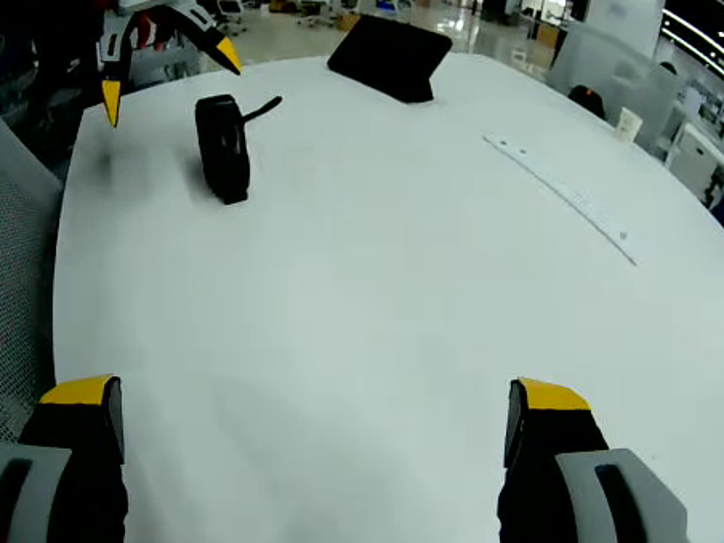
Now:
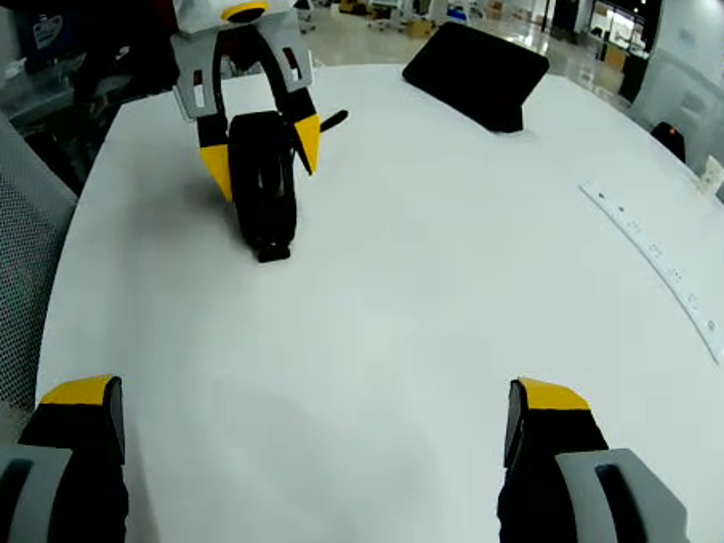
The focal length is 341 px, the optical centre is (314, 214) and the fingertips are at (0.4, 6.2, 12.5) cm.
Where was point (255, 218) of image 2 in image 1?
[221, 179]
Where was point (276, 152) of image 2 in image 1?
[233, 122]
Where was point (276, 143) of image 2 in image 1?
[233, 119]
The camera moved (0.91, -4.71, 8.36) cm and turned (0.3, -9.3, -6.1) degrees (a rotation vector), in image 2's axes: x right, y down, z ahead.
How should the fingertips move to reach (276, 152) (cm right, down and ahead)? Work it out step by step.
In image 1: (233, 122)
Lens distortion: too large to triangulate
Estimated depth ≈ 22.9 cm
Right of the camera = (x - centre x) × depth / focal length = (276 - 314) × 22.9 / 341 = -2.6 cm
Down from the camera = (y - centre y) × depth / focal length = (152 - 214) × 22.9 / 341 = -4.2 cm
From the fingertips = (right, down, depth) - fingertips = (-2.6, -4.2, 22.9) - (0.4, 6.2, 12.5) = (-3.0, -10.4, 10.4) cm
Between the fingers? no
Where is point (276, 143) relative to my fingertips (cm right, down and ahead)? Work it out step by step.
In image 1: (233, 119)
Lens distortion: too large to triangulate
Estimated depth ≈ 23.0 cm
Right of the camera ≈ -2.7 cm
Down from the camera ≈ -4.9 cm
From the fingertips = (right, down, depth) - fingertips = (-2.7, -4.9, 23.0) - (0.4, 6.2, 12.5) = (-3.1, -11.1, 10.5) cm
Between the fingers? no
